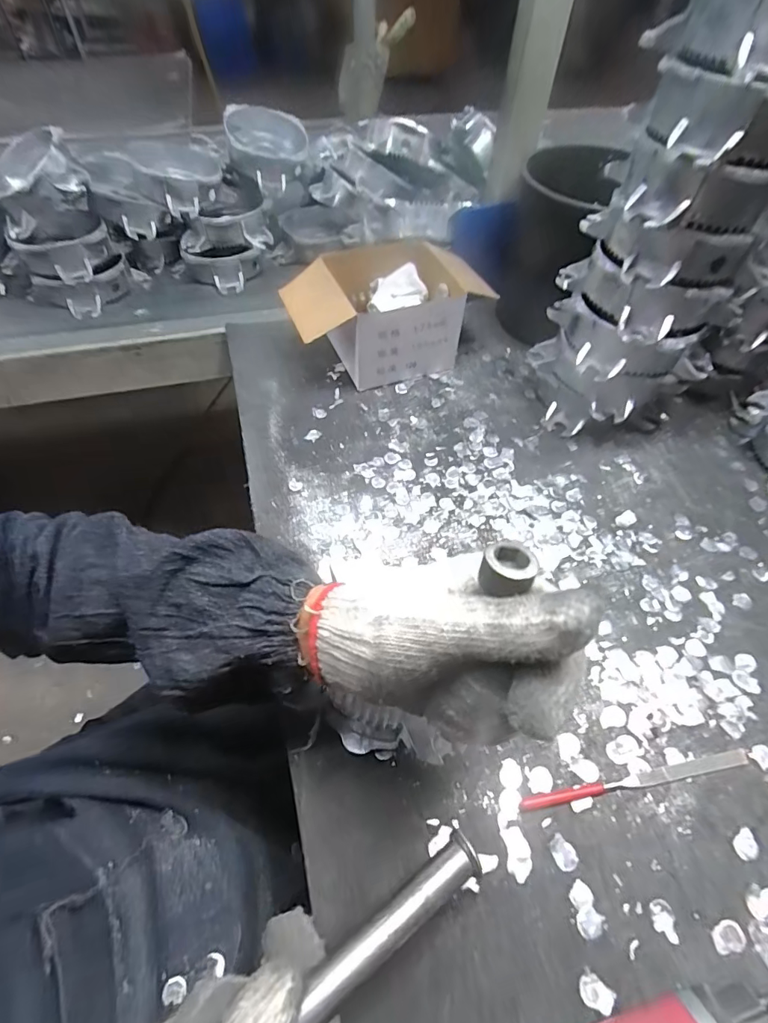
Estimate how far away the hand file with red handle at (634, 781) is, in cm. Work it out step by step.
Opposite edges: (519, 808), (748, 756)
Physical size ~ 16.2 cm
Apparent size = sqrt((748 - 519)**2 + (808 - 756)**2) = 235 px
Focal length ~ 460 px
Depth = focal length * physical size / apparent size = 460 * 16.2 / 235 = 31.7 cm
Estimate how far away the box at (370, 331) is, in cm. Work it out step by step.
Opposite edges: (278, 294), (496, 294)
Physical size ~ 26.6 cm
Apparent size = 496 - 278 = 218 px
Depth = focal length * physical size / apparent size = 460 * 26.6 / 218 = 56.1 cm
